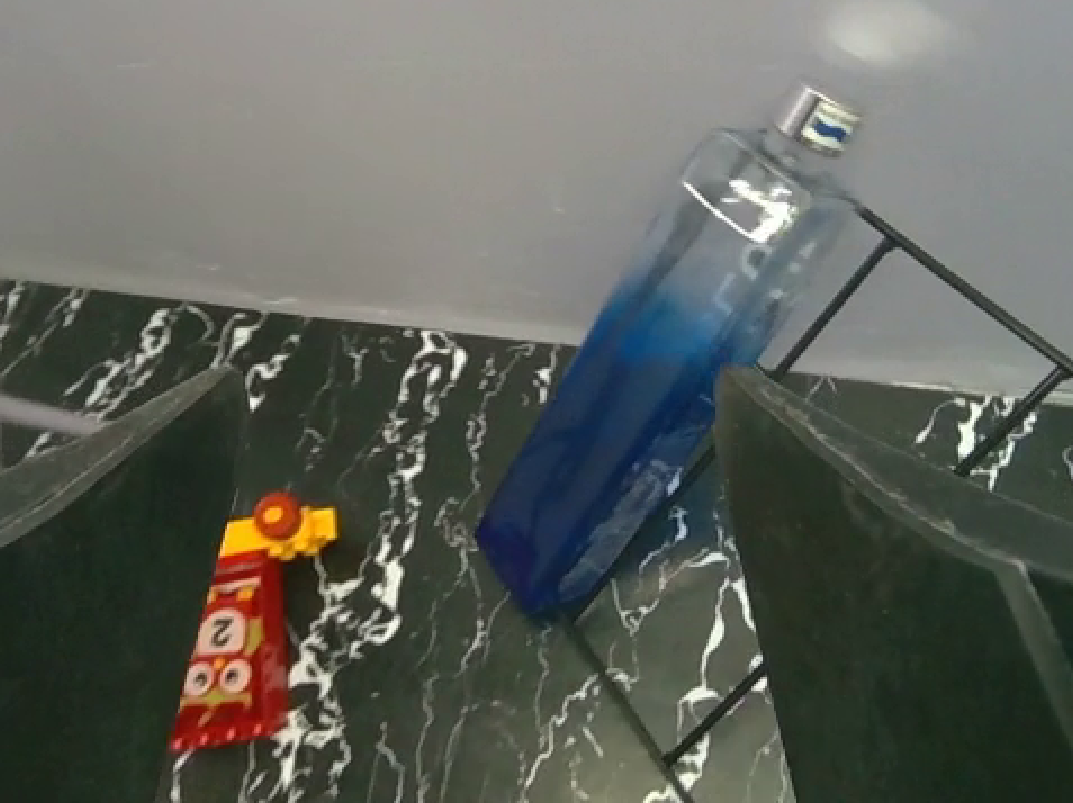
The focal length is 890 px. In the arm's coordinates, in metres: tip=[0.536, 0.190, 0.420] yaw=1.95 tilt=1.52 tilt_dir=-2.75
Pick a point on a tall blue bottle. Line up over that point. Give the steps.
Tall blue bottle: at (718, 273)
Spot straight below the gripper: (657, 760)
Offset right in the image ≈ 0.060 m
Offset up in the image ≈ 0.156 m
Image right, in the arm's axes = (cos(yaw), sin(yaw)) = (cos(1.95), sin(1.95)) = (-0.370, 0.929)
Image up, in the arm's axes = (-sin(yaw), cos(yaw)) = (-0.929, -0.370)
Move = offset right × image right + offset up × image up = 0.060 × (-0.370, 0.929) + 0.156 × (-0.929, -0.370) = (-0.167, -0.002) m
Target = tip + move = (0.536, 0.190) + (-0.167, -0.002) = (0.369, 0.188) m
Length of the move = √((-0.167)² + (-0.002)²) = 0.167 m
Lined up to begin with (within 0.02 m)? 0.167 ≥ 0.02, so no
